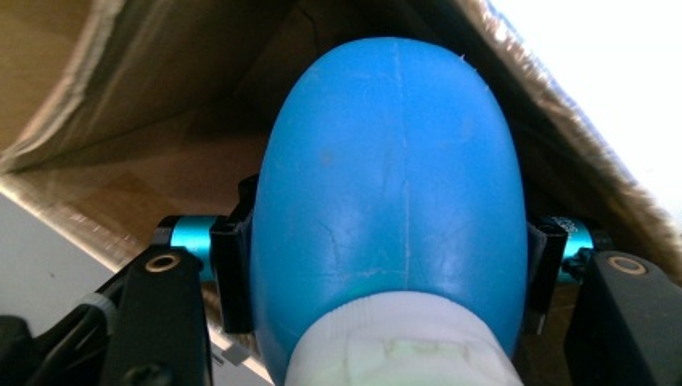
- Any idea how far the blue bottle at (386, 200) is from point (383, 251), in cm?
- The 3D distance between the blue bottle at (386, 200) and point (383, 251) comes to 1.0 cm.
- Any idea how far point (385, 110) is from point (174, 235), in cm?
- The 3D distance between point (385, 110) and point (174, 235) comes to 5.5 cm.
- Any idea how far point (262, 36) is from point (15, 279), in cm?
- The 3D distance between point (262, 36) and point (15, 279) comes to 44.9 cm.
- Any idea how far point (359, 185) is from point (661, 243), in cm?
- The 3D distance between point (359, 185) and point (661, 243) comes to 6.1 cm.
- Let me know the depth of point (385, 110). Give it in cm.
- In camera coordinates, point (385, 110) has a depth of 7.1 cm.
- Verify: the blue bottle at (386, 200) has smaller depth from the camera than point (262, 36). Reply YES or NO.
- YES
